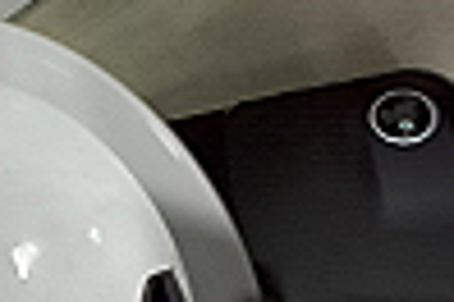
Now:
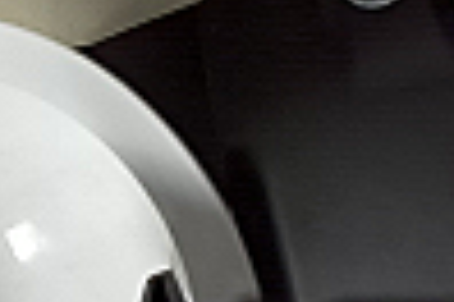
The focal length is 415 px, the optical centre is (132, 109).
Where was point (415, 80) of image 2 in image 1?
[442, 222]
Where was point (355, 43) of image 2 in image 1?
[382, 176]
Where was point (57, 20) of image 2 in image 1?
hidden
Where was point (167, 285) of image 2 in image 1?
on the gripper
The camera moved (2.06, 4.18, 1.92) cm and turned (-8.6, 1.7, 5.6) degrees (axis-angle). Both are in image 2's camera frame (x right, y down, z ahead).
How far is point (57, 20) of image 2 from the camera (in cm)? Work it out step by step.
Same point in image 1: hidden, so can't triangulate
Estimated depth ≈ 91.4 cm
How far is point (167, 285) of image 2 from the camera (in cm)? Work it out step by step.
Same point in image 1: it moves with the camera, so can't triangulate
Estimated depth ≈ 12.9 cm
